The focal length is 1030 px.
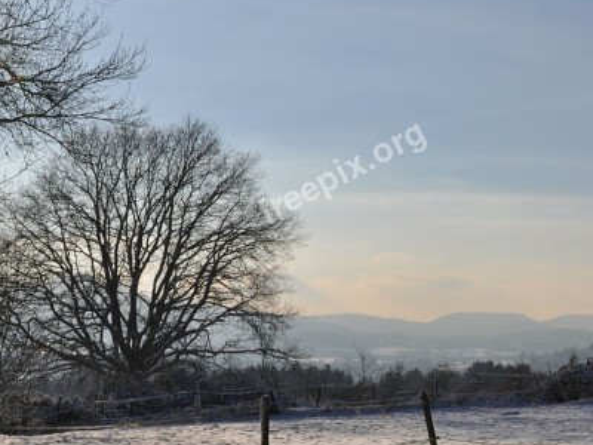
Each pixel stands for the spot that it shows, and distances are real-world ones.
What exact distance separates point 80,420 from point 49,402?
1590 mm

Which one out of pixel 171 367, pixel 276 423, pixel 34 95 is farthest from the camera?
pixel 171 367

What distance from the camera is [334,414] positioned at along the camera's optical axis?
31.4m

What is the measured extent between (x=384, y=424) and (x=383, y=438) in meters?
4.03

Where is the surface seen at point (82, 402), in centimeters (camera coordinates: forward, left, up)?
(3299, 672, -568)

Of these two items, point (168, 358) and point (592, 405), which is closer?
point (592, 405)

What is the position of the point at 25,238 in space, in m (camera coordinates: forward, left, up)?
(41.82, 10.72, -0.62)

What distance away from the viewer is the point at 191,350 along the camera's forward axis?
42915 millimetres

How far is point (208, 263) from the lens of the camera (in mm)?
44300

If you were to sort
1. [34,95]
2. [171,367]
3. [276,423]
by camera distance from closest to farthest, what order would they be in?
[34,95], [276,423], [171,367]

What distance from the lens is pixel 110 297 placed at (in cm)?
4353

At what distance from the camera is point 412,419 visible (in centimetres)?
2855

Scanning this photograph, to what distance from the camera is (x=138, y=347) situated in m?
44.0

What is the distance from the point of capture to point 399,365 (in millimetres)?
58928

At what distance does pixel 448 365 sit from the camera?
131 ft

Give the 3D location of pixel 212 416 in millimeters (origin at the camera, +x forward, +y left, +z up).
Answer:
(32781, 2628, -6123)

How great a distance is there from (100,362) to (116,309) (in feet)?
7.49

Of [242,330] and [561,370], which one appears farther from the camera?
[242,330]

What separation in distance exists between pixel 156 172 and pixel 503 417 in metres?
22.2

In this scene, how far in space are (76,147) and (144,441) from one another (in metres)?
7.46

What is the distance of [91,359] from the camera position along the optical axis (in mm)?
42936

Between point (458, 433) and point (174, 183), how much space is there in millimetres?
24270

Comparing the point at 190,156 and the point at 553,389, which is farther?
the point at 190,156
